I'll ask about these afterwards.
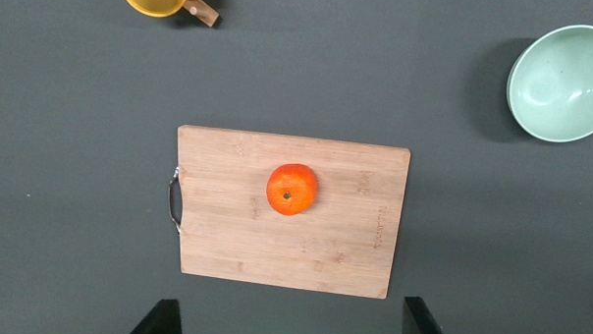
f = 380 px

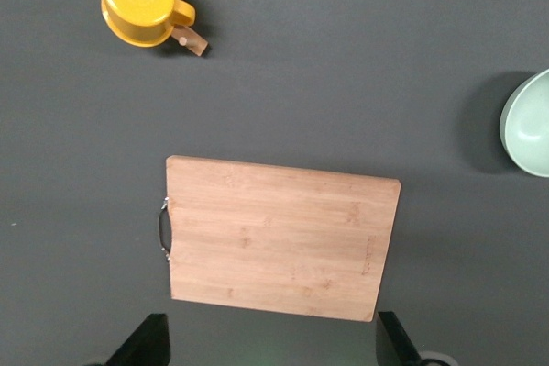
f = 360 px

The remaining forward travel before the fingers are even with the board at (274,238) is 14.4 inches.
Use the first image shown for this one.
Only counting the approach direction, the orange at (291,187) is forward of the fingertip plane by 13.2 inches.
